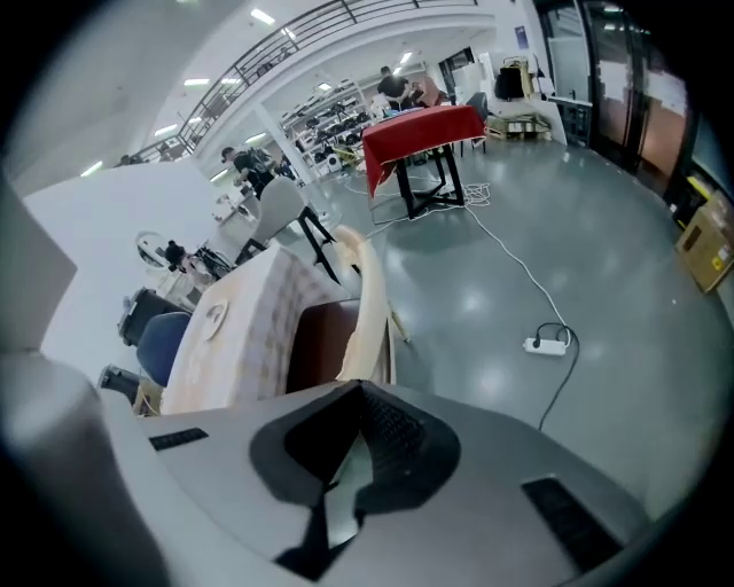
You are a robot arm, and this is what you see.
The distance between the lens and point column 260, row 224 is 956 millimetres.
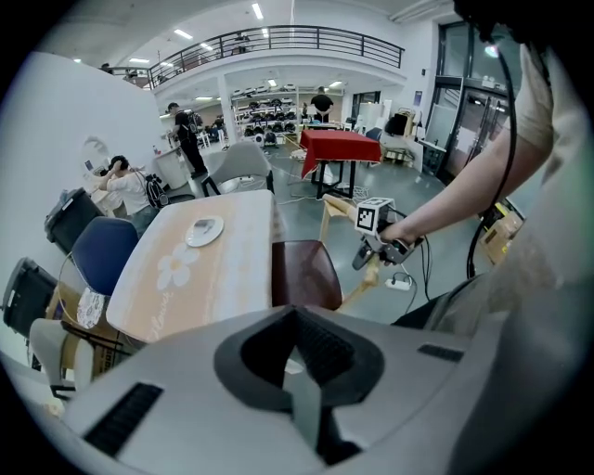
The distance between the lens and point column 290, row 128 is 3726 millimetres.
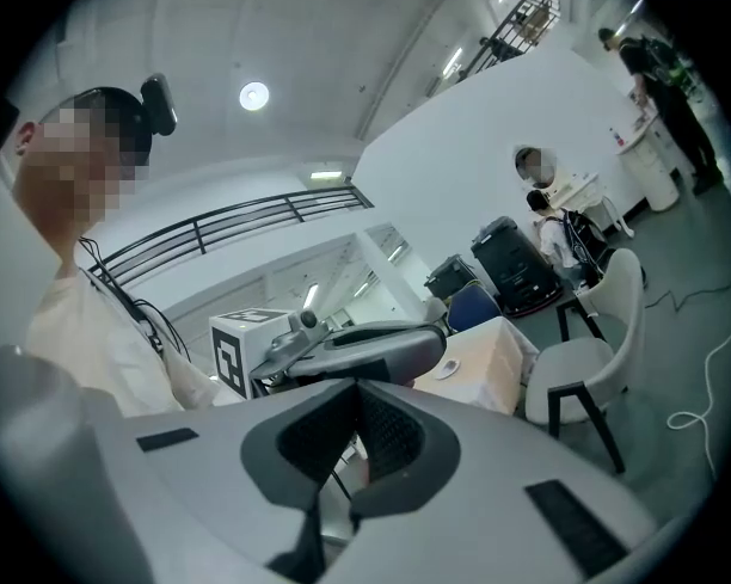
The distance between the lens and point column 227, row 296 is 2347 millimetres.
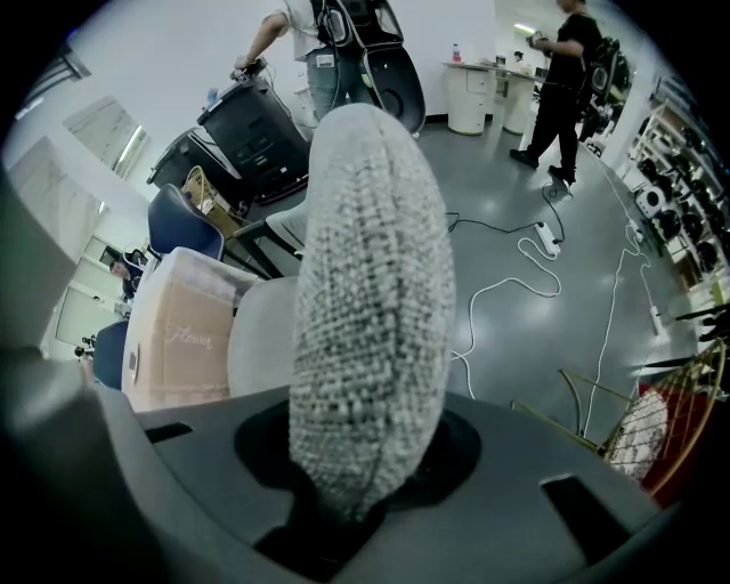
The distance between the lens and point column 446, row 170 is 1072 millimetres.
